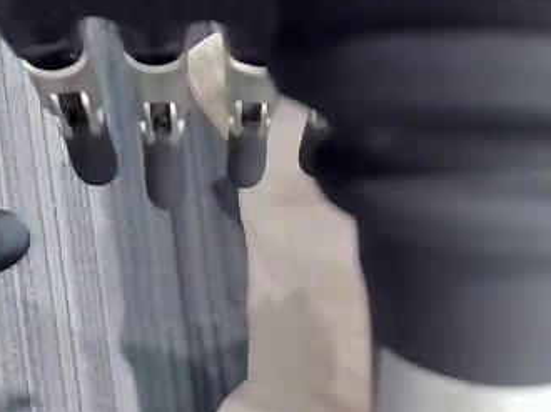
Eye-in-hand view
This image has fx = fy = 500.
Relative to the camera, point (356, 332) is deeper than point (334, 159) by 32.1 cm.
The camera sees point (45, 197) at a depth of 58.9 cm.
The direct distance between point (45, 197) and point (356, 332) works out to 40.9 cm.
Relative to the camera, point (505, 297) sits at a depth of 6.3 cm.
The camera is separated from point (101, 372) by 58.4 cm.
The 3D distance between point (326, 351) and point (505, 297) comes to 36.4 cm.
